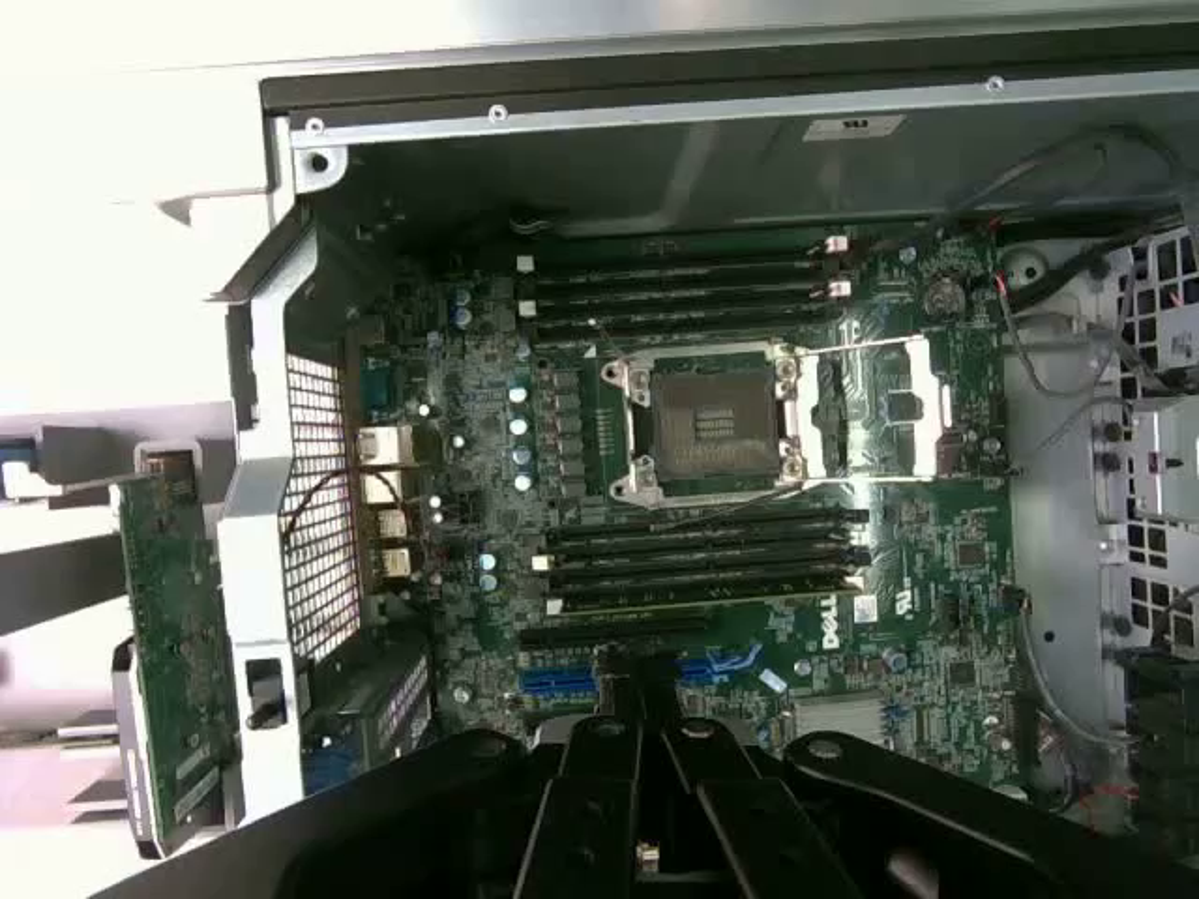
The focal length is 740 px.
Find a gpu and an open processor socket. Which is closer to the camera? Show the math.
Gpu: at (177, 654), depth ≈ 30.6 cm
Open processor socket: at (712, 424), depth ≈ 34.9 cm
Depths: 30.6 < 34.9
Closer to the camera: gpu
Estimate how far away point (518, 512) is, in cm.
35.1
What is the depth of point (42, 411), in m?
0.365
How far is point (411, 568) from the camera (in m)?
0.341
